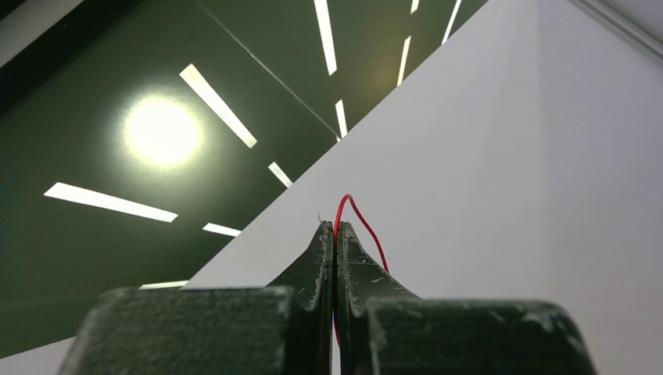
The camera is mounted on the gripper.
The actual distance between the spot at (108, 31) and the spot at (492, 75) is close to 113cm.
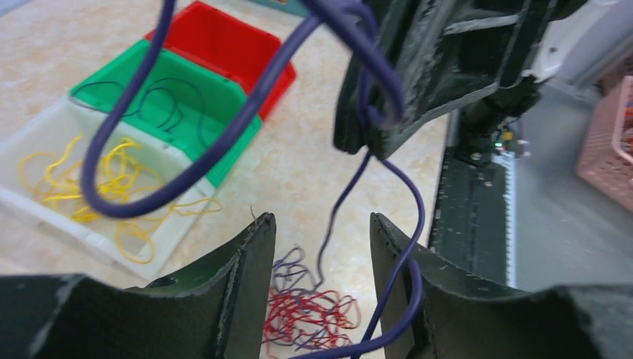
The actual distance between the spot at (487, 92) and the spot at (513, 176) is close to 52cm.
